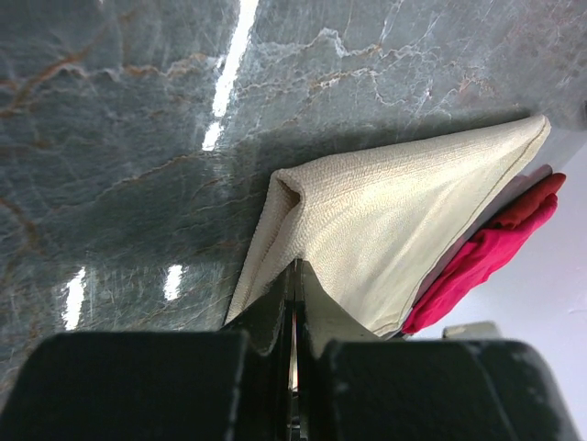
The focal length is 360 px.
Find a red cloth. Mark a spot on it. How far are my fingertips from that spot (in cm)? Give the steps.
Where the fingertips would meet: at (294, 267), depth ≈ 14.9 cm
Red cloth: at (498, 241), depth ≈ 44.2 cm
Ahead = object depth - fingertip depth = 44.2 - 14.9 = 29.3 cm
Right of the fingertips ≈ 24.9 cm
Down from the fingertips ≈ 0.5 cm
Straight-line distance = √(ahead² + right² + down²) = √(29.3² + 24.9² + 0.5²) = 38.5 cm
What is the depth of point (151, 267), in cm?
9.8
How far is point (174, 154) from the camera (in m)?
0.08
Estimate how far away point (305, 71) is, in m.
0.09
